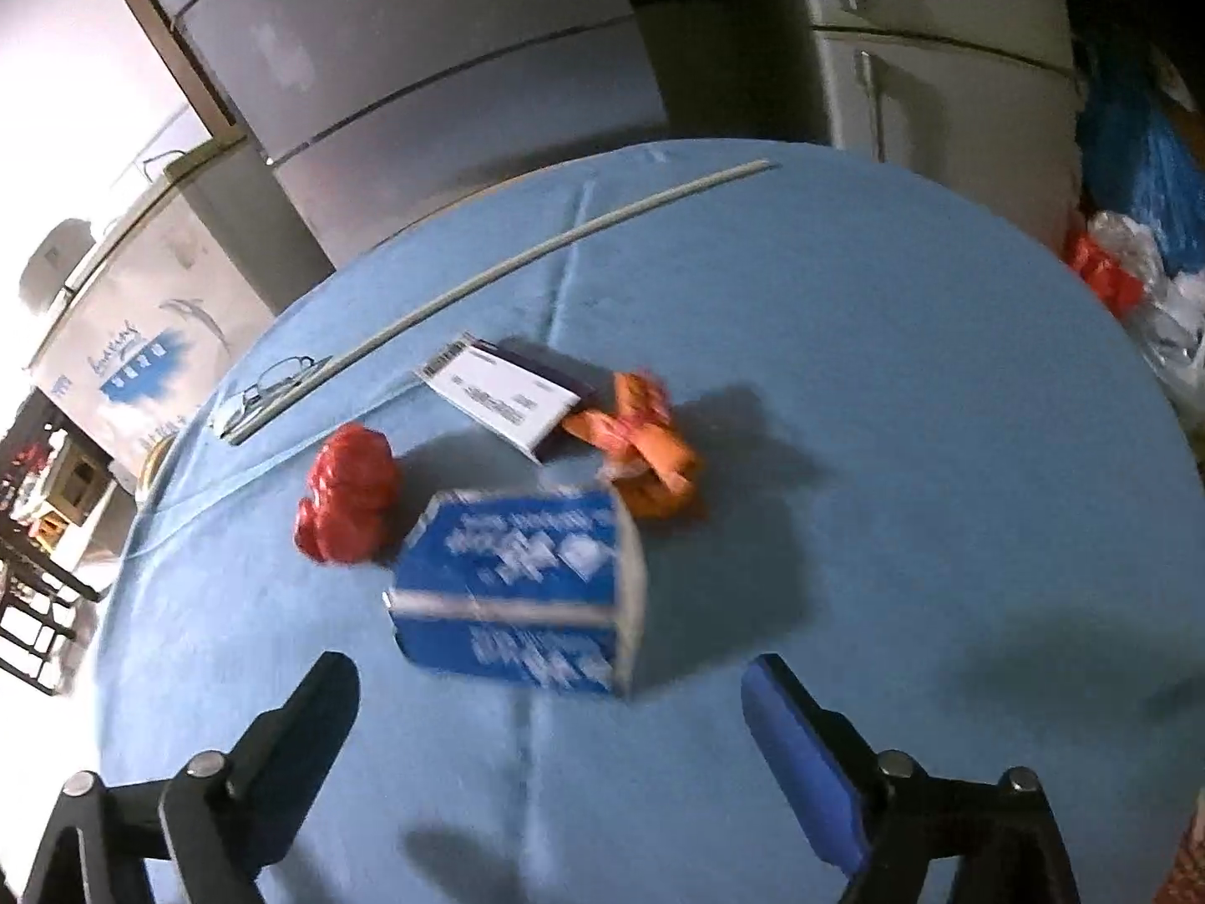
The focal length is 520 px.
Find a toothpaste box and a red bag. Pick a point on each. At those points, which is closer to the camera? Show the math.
Toothpaste box: at (525, 587), depth ≈ 17.5 cm
Red bag: at (353, 478), depth ≈ 24.3 cm
Compare the depths: 17.5 < 24.3
Answer: toothpaste box
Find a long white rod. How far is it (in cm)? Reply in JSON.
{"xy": [701, 184], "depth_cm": 37.2}
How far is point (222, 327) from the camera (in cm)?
90.5
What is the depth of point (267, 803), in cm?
6.7
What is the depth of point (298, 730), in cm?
8.3
